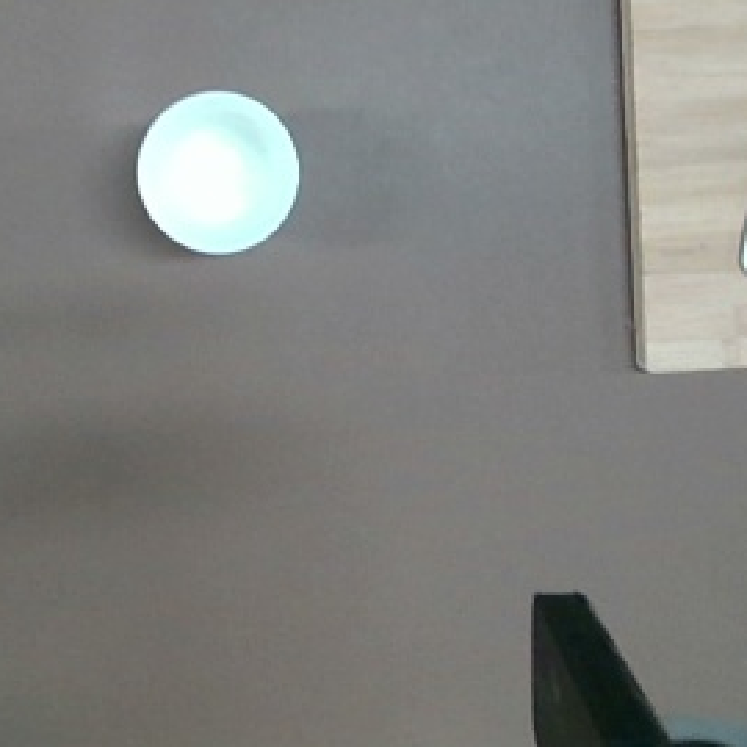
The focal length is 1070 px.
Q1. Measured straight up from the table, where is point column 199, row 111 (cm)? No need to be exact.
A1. 7

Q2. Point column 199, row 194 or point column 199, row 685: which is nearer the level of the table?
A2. point column 199, row 685

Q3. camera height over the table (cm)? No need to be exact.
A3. 59

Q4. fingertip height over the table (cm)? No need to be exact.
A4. 43

